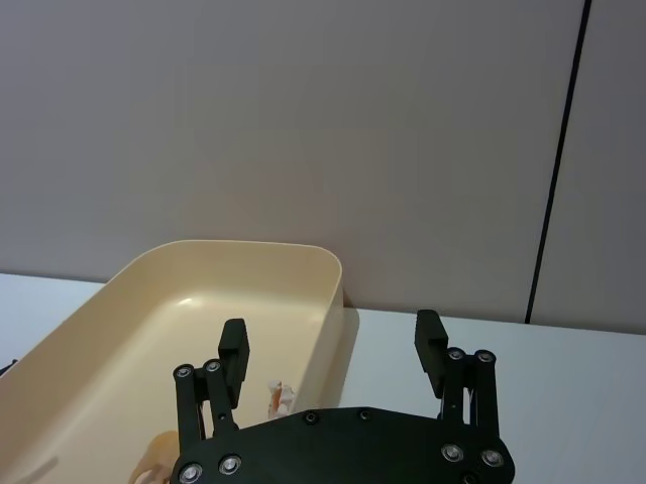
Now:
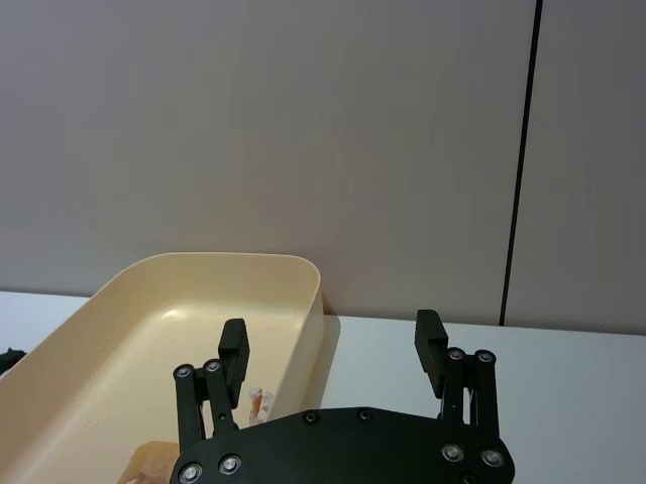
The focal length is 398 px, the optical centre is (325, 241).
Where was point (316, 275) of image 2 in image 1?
[338, 267]
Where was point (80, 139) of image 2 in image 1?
[97, 122]
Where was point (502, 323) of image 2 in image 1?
[528, 320]
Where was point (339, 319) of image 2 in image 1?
[358, 312]
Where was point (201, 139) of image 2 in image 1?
[221, 123]
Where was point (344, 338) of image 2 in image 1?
[363, 332]
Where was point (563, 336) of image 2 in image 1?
[593, 336]
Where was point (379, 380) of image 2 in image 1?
[400, 376]
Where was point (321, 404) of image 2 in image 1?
[338, 402]
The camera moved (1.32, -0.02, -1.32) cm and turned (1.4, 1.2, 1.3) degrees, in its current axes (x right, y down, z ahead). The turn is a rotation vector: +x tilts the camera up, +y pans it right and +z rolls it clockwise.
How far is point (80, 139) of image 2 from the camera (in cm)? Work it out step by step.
Same point in image 1: (97, 122)
Lens distortion: small
Corrected for the turn = (97, 122) rotated by (-1.4, -1.2, -1.3) degrees = (85, 136)
Parallax in x = 85 − 80 = 5 px, too small to triangulate
Depth ≈ 43.1 cm
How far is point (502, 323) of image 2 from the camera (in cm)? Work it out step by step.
Same point in image 1: (528, 320)
Lens distortion: small
Corrected for the turn = (528, 320) rotated by (-1.4, -1.2, -1.3) degrees = (520, 325)
Parallax in x = 520 − 502 = 18 px
Pixels from centre = 520 − 325 = 195 px
Depth = (focal length × move right − pixels from centre × move ahead) / parallax = (398 × 1.32 − 195 × (-1.32)) / 18 = (525.36 − (-257.4)) / 18 = 782.76 / 18 = 43.5 cm
